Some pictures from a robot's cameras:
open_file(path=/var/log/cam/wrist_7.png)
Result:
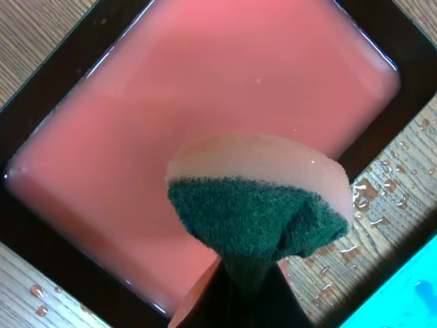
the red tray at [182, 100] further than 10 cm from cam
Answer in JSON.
{"answer": true}
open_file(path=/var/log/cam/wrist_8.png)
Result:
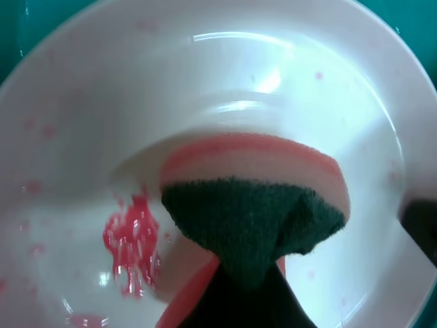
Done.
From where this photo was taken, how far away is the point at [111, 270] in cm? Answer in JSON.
{"answer_cm": 12.3}
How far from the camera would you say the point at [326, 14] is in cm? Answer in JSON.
{"answer_cm": 11.5}
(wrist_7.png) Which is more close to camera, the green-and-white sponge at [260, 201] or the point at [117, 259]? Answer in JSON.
{"answer": "green-and-white sponge at [260, 201]"}
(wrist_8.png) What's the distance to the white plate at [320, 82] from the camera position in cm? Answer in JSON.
{"answer_cm": 12.3}
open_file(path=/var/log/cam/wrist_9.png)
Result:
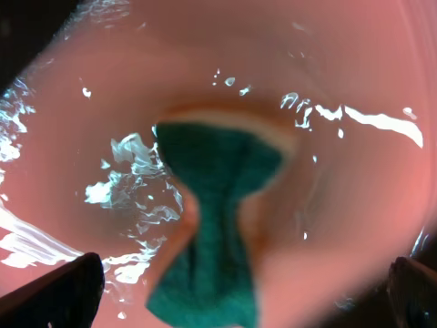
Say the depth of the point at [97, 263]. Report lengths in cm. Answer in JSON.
{"answer_cm": 9.6}
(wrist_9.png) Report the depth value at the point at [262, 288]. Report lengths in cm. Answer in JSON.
{"answer_cm": 14.7}
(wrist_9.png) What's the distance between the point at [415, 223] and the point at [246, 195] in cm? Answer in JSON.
{"answer_cm": 8.2}
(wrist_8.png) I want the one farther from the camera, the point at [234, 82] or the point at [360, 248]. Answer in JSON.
{"answer": "point at [360, 248]"}
